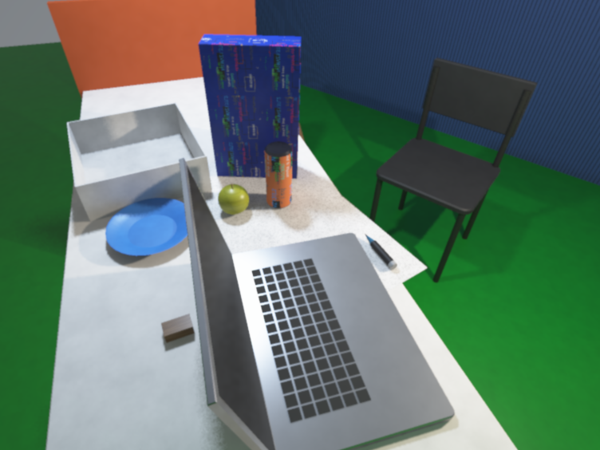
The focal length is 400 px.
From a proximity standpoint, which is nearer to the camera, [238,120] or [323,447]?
[323,447]

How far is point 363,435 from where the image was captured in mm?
494

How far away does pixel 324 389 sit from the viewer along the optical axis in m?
0.54

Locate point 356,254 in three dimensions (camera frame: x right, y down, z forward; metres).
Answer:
(0.103, 0.053, 0.722)

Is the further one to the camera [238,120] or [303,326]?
[238,120]

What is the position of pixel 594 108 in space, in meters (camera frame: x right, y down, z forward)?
(1.712, -0.674, 2.327)

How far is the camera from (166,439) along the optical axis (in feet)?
1.62

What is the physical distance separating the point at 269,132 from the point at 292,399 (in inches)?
20.76

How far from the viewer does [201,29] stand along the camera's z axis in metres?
1.23

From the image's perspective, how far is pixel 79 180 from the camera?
0.79 m

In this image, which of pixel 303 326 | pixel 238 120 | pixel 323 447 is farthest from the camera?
pixel 238 120

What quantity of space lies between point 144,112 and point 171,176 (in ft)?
0.88

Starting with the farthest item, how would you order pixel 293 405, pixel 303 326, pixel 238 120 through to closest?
pixel 238 120 > pixel 303 326 > pixel 293 405

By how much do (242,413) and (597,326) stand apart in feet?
6.38

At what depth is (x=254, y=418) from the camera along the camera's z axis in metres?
0.42

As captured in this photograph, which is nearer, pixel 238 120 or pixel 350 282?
pixel 350 282

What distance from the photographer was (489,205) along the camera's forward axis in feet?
7.70

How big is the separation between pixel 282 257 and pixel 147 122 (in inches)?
21.51

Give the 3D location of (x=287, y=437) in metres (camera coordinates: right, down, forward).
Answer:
(-0.015, 0.263, 0.489)

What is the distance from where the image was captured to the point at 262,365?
0.56m

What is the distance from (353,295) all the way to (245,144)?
16.01 inches

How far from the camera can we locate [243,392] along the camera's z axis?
0.41 metres

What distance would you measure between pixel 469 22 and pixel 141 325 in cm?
268.4
